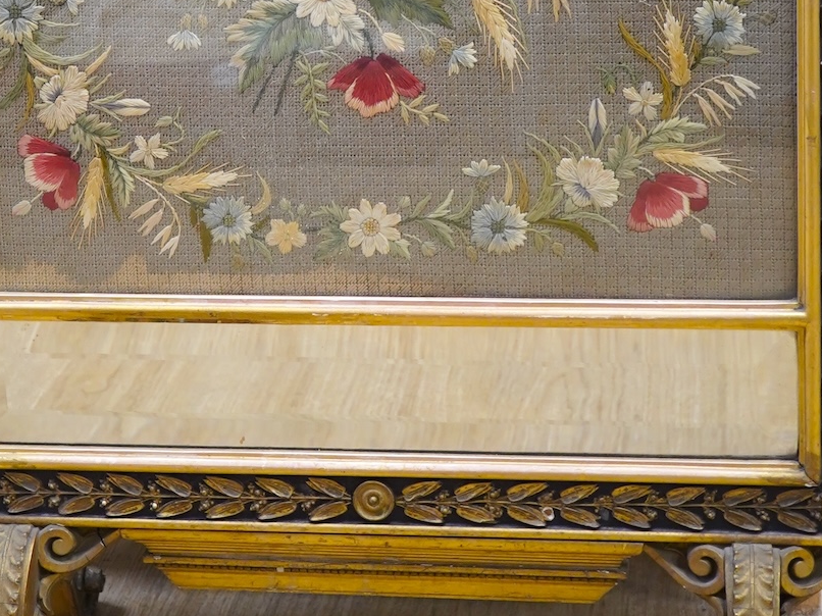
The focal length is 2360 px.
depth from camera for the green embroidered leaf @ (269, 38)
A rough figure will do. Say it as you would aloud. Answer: one hundred sixty-two centimetres
